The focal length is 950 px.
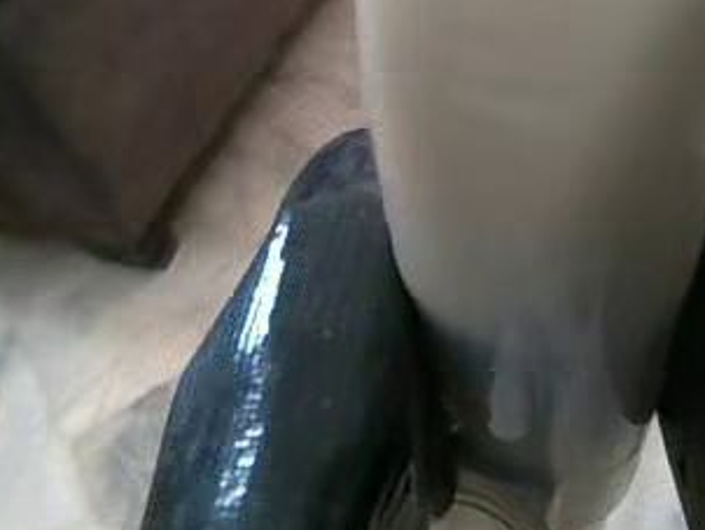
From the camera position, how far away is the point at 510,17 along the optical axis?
8.3cm

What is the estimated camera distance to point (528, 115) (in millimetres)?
85

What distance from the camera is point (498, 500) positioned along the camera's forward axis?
0.082 metres

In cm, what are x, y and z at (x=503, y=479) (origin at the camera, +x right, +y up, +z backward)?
(1.3, -1.8, -8.0)

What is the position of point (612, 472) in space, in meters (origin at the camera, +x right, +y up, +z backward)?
(0.024, -0.019, -0.088)

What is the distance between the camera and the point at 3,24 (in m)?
0.977

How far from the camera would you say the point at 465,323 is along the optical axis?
2.64 inches

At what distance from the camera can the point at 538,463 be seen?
3.07 inches

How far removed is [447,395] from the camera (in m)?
0.074

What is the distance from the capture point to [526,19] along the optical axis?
8.3cm

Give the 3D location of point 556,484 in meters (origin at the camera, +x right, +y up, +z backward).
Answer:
(0.018, -0.019, -0.082)

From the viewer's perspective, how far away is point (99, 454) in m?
1.186
